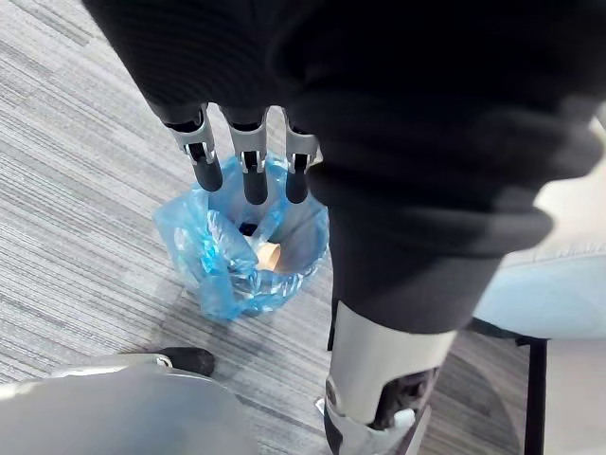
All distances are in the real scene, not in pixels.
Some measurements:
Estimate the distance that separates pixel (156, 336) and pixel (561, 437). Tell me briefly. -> Straight-line distance, pixel (156, 336) to pixel (561, 437): 1.058 m.
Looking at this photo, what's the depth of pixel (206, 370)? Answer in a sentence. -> The range from the camera to pixel (206, 370) is 0.525 m.
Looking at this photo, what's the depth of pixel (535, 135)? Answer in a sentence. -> Relative to the camera, pixel (535, 135) sits at a depth of 0.049 m.
